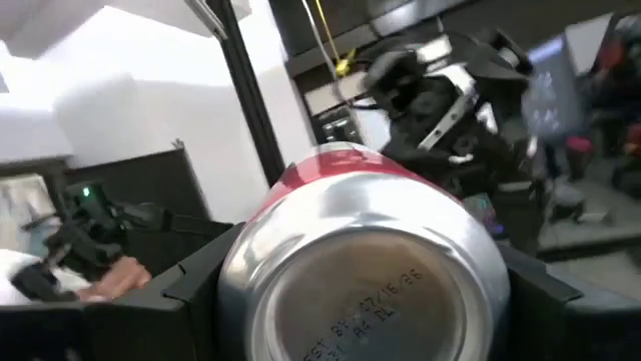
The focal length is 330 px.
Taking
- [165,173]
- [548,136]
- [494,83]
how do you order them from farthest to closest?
[165,173]
[548,136]
[494,83]

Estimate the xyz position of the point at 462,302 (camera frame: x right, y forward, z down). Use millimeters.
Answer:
(29, 70, 26)

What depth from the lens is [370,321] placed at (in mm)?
72

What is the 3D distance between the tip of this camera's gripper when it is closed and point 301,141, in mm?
3561

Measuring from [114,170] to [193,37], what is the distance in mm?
1651

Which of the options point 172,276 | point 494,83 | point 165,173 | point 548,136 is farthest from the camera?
point 165,173

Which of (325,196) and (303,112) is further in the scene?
(303,112)

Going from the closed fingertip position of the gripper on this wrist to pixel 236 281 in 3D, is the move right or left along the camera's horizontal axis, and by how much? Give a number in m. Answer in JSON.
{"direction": "left", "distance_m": 0.030}

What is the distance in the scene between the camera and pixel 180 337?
0.199 ft

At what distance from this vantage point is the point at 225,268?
0.074 metres

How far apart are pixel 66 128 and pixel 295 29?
2373mm

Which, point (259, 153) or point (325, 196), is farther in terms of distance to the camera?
point (259, 153)

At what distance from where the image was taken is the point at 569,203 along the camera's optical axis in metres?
0.978

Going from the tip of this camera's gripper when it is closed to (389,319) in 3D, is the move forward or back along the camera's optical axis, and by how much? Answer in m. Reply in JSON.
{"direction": "back", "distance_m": 0.037}

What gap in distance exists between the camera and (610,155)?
289.1 centimetres

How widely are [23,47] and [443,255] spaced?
3733 millimetres

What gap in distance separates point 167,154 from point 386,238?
273.2cm

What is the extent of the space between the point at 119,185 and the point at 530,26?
347.7 centimetres

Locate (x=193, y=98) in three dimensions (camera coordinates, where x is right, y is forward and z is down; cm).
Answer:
(-126.4, 307.3, -77.1)

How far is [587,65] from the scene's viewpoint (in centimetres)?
248.7

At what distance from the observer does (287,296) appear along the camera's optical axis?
0.231 feet

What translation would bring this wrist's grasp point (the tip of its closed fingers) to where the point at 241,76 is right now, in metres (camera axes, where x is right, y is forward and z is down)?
(-0.164, 0.474, -0.204)

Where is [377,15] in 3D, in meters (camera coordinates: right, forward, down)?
(0.495, 3.185, -1.618)

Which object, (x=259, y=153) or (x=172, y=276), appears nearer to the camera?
(x=172, y=276)

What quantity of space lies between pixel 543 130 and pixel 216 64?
3013mm

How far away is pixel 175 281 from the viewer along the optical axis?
66mm

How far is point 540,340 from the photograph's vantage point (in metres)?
0.066
